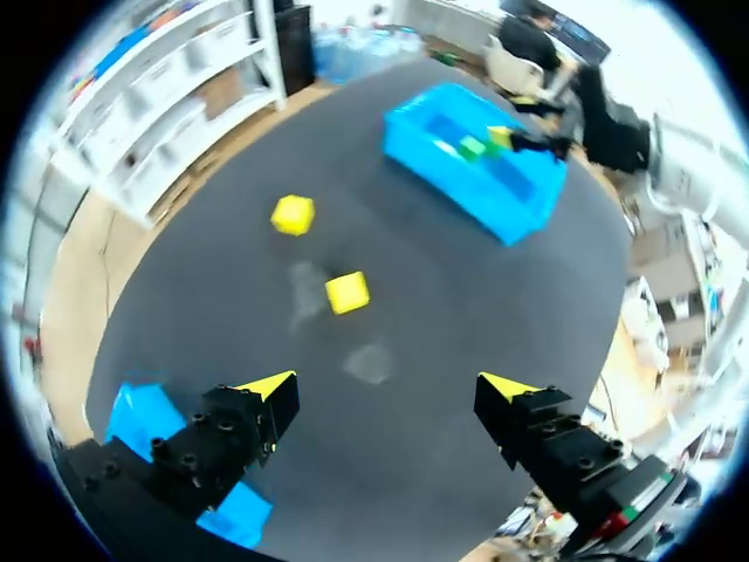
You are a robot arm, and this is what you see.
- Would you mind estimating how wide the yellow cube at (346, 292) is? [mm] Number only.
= 38
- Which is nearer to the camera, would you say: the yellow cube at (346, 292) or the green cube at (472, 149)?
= yellow cube
